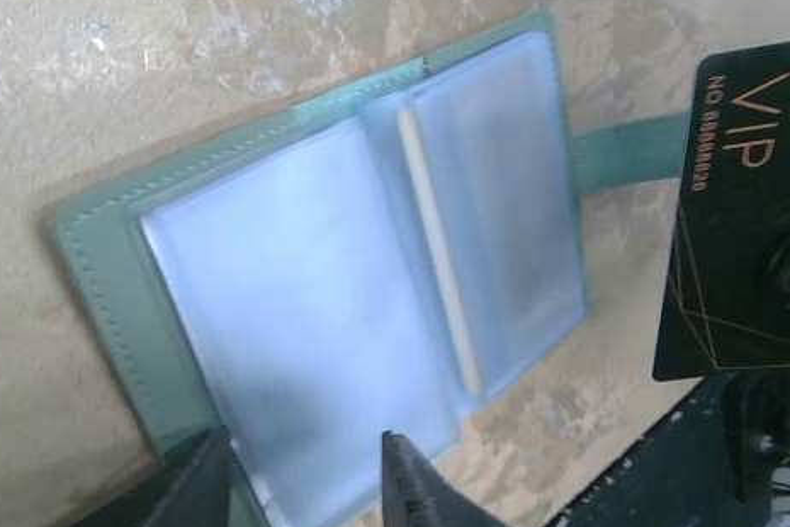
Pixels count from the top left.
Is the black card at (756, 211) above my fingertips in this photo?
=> Yes.
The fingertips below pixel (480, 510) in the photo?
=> No.
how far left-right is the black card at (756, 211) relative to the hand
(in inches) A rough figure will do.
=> Around 4 in to the right.
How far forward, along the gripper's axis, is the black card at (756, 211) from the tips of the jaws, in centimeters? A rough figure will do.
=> Roughly 4 cm ahead of the tips.
